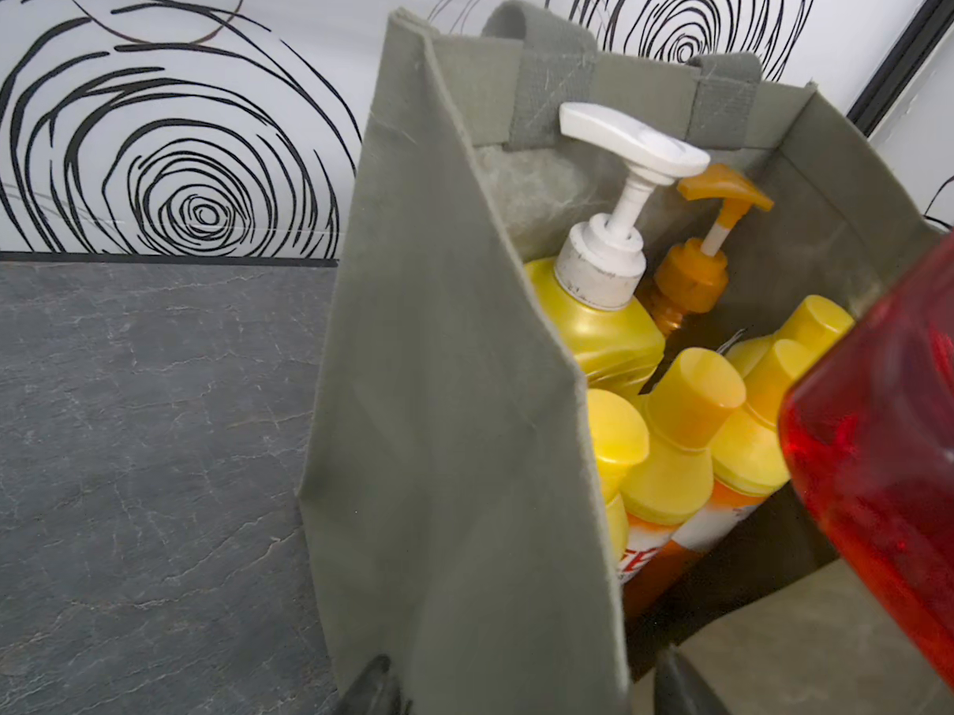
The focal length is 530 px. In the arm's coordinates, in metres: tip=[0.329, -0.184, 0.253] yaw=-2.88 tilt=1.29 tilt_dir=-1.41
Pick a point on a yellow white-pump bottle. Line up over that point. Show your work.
Yellow white-pump bottle: pixel (592, 316)
Spot straight below the gripper: below the image
Offset right in the image ≈ 0.039 m
Offset up in the image ≈ 0.141 m
Image right, in the arm's axes = (cos(yaw), sin(yaw)) = (cos(-2.88), sin(-2.88)) = (-0.966, -0.259)
Image up, in the arm's axes = (-sin(yaw), cos(yaw)) = (0.259, -0.966)
Move = offset right × image right + offset up × image up = 0.039 × (-0.966, -0.259) + 0.141 × (0.259, -0.966) = (-0.001, -0.146) m
Goal = tip + move = (0.329, -0.184) + (-0.001, -0.146) = (0.328, -0.330) m
Distance to move = √((-0.001)² + (-0.146)²) = 0.146 m
Already lined up (within 0.02 m)? 0.146 ≥ 0.02, so no
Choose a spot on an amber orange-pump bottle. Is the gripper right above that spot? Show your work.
Amber orange-pump bottle: pixel (701, 276)
Spot straight below the gripper: below the image
Offset right in the image ≈ 0.105 m
Offset up in the image ≈ 0.196 m
Image right, in the arm's axes = (cos(yaw), sin(yaw)) = (cos(-2.88), sin(-2.88)) = (-0.966, -0.259)
Image up, in the arm's axes = (-sin(yaw), cos(yaw)) = (0.259, -0.966)
Move = offset right × image right + offset up × image up = 0.105 × (-0.966, -0.259) + 0.196 × (0.259, -0.966) = (-0.051, -0.217) m
Goal = tip + move = (0.329, -0.184) + (-0.051, -0.217) = (0.278, -0.401) m
Distance to move = √((-0.051)² + (-0.217)²) = 0.223 m
Lined up (within 0.02 m)? 0.223 ≥ 0.02, so no
